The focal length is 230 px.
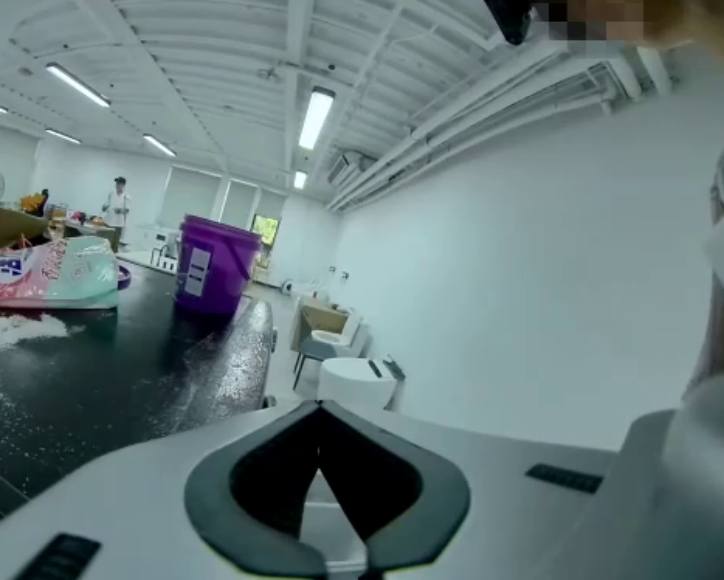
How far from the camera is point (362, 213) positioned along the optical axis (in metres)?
4.274

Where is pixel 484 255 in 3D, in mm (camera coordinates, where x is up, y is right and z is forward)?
(233, 843, 1566)

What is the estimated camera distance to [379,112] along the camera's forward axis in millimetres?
2085

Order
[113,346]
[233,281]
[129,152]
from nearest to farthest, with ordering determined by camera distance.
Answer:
[113,346]
[233,281]
[129,152]

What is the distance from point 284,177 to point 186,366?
4.472 metres

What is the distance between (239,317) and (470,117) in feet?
6.172

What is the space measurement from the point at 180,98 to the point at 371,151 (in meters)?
2.695

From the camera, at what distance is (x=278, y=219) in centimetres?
410.8

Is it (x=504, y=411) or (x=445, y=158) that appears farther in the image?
(x=445, y=158)

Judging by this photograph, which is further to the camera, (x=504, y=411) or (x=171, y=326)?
(x=504, y=411)

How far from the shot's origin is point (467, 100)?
1217 mm

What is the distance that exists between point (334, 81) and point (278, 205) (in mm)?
2925

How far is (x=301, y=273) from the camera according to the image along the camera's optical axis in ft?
14.542

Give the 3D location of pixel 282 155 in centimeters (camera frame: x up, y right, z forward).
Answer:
(235.2, -129.5, 356.7)

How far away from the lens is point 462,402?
54.60 inches

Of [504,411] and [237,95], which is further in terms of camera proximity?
[237,95]

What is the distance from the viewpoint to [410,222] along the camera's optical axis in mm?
2597

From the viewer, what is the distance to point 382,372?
6.418ft

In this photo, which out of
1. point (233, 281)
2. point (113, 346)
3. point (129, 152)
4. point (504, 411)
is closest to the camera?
point (113, 346)

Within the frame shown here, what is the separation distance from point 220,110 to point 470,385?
405.4 cm

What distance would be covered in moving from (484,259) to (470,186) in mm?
680

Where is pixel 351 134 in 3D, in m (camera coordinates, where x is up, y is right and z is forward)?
(1.931, -0.071, 2.606)

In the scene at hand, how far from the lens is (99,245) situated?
8.38 inches
